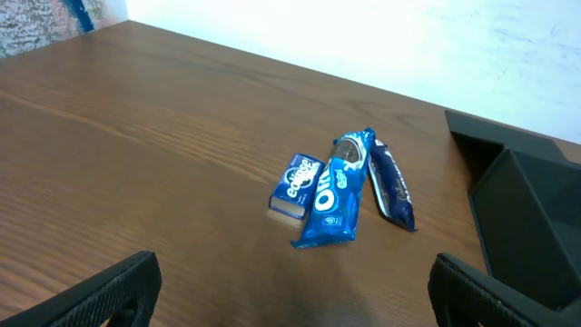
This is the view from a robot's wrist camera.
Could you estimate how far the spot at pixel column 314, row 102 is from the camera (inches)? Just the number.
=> 19.7
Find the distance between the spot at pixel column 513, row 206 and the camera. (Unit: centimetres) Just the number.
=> 29.2
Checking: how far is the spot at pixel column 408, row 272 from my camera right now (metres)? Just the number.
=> 0.276
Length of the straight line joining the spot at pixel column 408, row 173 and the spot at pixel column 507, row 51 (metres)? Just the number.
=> 0.347
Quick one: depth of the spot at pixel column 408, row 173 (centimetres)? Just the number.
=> 39.5
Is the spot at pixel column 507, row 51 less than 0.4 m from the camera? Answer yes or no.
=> no
